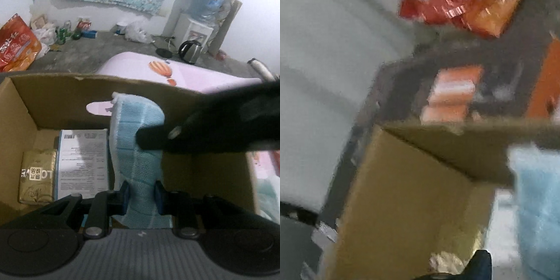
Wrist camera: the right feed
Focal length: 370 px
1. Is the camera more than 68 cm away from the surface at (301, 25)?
yes
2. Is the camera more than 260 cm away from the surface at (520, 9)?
no
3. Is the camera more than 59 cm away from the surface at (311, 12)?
yes
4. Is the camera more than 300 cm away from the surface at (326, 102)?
no
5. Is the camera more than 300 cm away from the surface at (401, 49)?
no
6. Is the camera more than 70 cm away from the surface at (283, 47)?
yes
